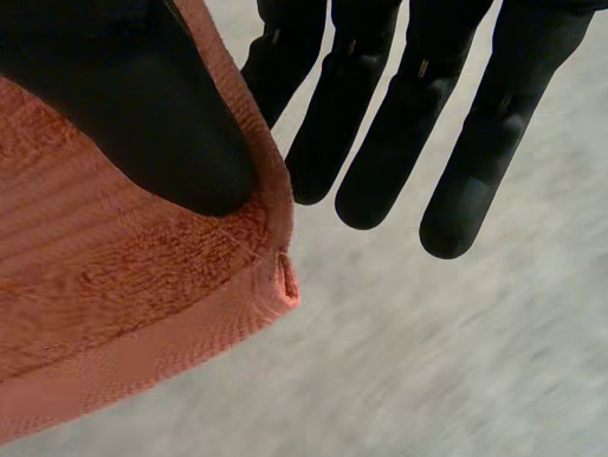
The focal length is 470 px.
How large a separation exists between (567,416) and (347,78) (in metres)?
0.592

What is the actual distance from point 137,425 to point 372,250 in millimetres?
323

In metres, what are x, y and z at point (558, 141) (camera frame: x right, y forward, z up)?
(0.334, 0.611, 0.114)

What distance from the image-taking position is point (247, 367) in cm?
50.8

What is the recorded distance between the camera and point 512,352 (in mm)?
565

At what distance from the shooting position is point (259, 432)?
498 millimetres

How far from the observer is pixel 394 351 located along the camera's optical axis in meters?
0.541

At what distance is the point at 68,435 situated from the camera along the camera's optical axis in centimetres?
46.8

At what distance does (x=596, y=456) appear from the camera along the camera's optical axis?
1.823ft

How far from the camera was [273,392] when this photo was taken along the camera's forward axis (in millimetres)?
509

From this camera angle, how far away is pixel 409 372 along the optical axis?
21.25 inches

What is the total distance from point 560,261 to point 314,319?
32.6 centimetres

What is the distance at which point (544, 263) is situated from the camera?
0.588 meters

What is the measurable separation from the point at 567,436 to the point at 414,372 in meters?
0.209

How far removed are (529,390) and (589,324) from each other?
0.117 meters

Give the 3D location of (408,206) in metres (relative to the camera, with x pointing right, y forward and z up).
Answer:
(0.129, 0.577, 0.027)

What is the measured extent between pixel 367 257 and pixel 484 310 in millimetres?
161

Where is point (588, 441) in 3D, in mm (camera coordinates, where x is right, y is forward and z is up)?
(348, 558, -260)
